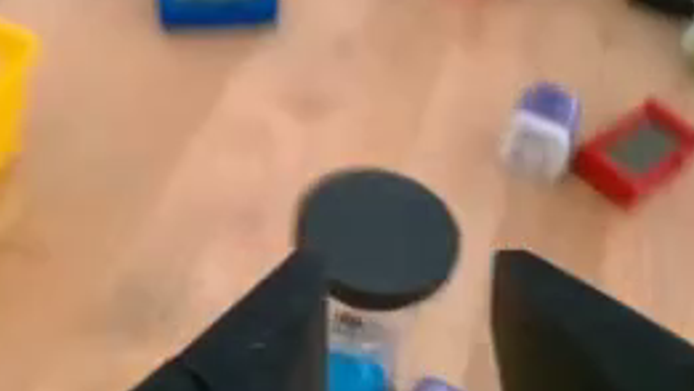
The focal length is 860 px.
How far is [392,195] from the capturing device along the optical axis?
246 millimetres

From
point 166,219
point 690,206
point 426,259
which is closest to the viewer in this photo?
point 426,259

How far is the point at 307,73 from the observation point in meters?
0.428

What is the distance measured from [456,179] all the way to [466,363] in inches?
3.74

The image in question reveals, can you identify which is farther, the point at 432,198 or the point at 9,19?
the point at 9,19

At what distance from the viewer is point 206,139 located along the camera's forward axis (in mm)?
388

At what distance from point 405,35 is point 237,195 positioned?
148mm

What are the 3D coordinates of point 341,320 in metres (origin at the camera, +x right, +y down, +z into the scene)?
(-0.002, 0.033, 0.236)

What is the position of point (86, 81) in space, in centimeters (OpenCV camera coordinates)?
(-12.3, -5.4, 40.1)

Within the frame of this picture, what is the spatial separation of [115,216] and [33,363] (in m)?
0.071

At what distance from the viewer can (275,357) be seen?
0.248 feet

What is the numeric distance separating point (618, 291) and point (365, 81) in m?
0.157

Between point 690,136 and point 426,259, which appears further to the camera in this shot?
point 690,136

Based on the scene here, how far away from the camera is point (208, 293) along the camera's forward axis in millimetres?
333

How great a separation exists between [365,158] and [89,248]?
0.129 metres

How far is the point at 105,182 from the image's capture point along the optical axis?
0.361 meters

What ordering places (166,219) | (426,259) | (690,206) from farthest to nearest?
(690,206) > (166,219) > (426,259)

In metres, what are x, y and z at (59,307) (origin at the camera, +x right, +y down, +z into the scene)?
(-0.106, 0.041, 0.319)

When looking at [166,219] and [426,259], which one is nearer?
[426,259]

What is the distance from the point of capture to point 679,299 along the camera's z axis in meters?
0.367

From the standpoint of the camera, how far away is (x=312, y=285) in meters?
0.094

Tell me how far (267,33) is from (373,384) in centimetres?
22.0

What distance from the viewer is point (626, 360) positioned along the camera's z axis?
0.076m
